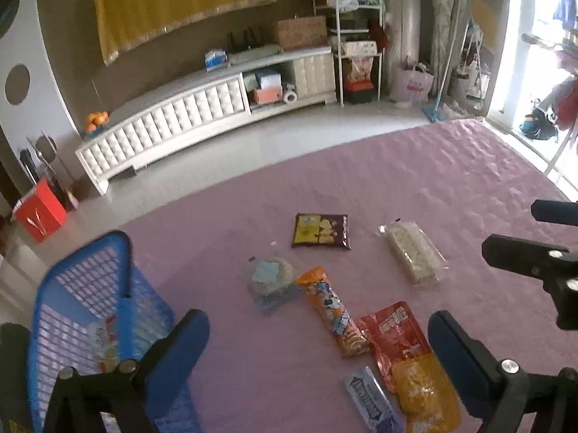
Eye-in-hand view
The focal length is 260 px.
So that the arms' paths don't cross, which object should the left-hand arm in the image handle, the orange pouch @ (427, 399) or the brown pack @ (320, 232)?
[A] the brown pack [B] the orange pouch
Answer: [A] the brown pack
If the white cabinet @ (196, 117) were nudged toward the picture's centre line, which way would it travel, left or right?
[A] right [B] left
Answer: [A] right
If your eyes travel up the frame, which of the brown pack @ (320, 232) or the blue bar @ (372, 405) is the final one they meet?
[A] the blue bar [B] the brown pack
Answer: [B] the brown pack
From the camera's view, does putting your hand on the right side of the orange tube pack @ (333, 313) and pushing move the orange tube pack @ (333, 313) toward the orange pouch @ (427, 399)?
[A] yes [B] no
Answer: [B] no
